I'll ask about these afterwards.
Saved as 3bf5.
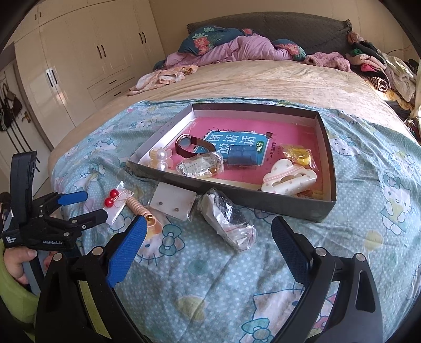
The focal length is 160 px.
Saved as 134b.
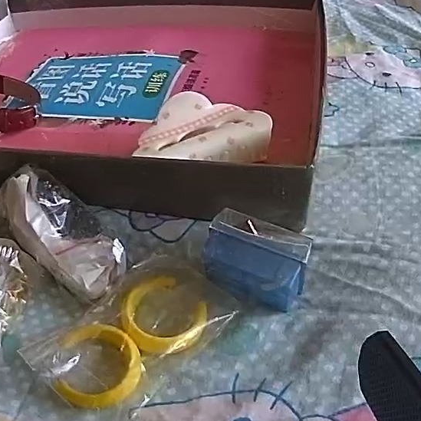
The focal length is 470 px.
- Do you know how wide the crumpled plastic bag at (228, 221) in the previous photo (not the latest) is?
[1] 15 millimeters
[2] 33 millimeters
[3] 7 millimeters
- 2
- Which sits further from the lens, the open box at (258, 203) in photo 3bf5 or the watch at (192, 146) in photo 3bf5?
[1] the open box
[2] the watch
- 2
